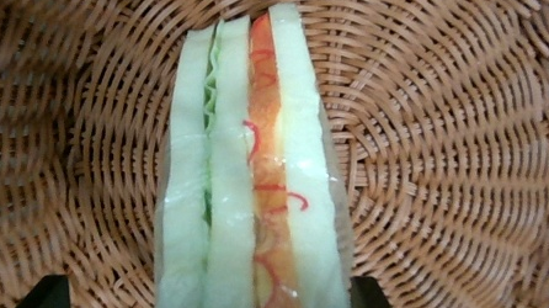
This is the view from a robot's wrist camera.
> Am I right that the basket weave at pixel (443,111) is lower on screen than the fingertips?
no
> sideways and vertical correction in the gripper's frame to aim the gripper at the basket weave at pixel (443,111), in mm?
right by 95 mm, up by 53 mm
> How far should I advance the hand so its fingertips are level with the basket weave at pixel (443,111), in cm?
4.9 cm
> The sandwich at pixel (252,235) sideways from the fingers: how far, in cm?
right by 1.3 cm
